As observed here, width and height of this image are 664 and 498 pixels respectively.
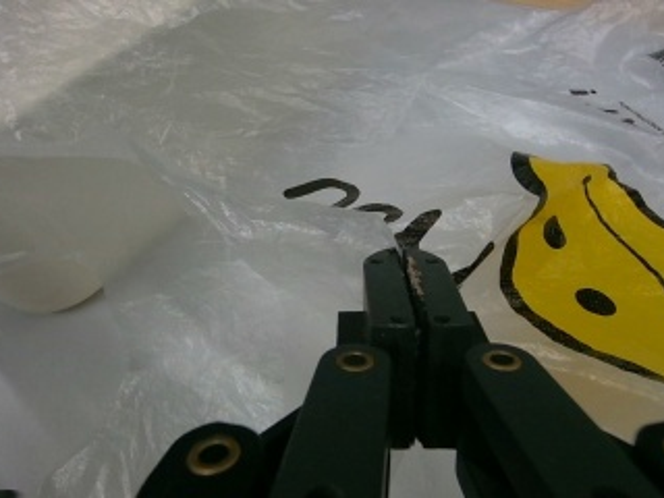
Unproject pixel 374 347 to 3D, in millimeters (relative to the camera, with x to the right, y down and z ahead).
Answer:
(7, 16, 74)

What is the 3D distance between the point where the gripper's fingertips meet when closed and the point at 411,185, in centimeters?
13.8

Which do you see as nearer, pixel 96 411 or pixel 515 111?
pixel 96 411

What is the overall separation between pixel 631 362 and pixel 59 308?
0.832 ft

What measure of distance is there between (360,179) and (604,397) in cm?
15.5

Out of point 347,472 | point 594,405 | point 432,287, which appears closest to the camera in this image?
point 347,472

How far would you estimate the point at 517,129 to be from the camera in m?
0.24

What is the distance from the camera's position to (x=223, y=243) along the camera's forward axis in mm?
227

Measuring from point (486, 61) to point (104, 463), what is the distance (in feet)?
0.95

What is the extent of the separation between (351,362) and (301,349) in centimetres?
12.1

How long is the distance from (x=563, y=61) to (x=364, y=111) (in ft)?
0.41

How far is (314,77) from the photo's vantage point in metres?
0.30

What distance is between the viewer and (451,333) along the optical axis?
0.247 feet

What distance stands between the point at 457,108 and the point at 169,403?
0.22m

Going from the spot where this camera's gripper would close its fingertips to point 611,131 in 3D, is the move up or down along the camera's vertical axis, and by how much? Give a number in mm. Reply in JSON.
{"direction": "up", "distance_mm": 67}

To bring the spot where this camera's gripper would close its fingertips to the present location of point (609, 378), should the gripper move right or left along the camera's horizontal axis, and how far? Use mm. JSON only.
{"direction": "right", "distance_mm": 90}

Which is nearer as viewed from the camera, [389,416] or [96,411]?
[389,416]

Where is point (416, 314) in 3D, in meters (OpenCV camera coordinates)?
(0.016, 0.013, 0.086)

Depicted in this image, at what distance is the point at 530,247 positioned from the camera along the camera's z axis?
202 mm

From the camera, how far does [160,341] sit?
0.674ft

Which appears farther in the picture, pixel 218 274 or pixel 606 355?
pixel 218 274

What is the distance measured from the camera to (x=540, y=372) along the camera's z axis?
2.58 inches

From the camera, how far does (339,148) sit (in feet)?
0.87

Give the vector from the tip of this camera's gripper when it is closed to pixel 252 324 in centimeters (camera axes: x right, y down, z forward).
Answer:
(-5.0, 2.7, 9.0)

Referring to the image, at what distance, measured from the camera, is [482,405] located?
63mm

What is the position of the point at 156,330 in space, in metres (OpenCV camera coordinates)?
(-0.079, 0.037, 0.208)

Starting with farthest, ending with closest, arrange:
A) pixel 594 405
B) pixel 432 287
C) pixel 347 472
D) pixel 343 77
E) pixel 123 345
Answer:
pixel 343 77 → pixel 123 345 → pixel 594 405 → pixel 432 287 → pixel 347 472
